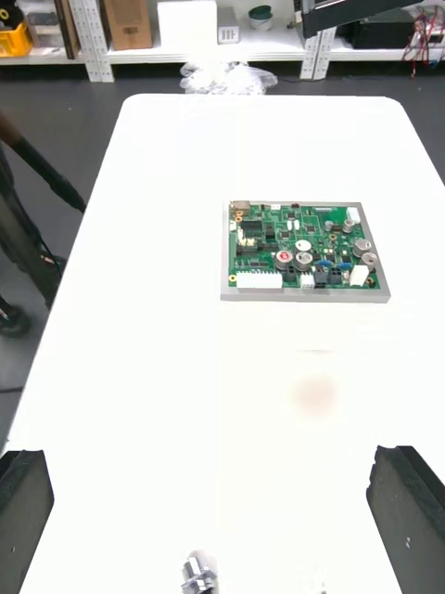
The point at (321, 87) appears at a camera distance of 2345 millimeters.
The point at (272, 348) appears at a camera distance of 547 millimeters.
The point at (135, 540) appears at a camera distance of 405 millimeters.
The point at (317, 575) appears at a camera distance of 388 millimeters.
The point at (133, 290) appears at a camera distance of 608 millimeters.
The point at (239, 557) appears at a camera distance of 397 millimeters.
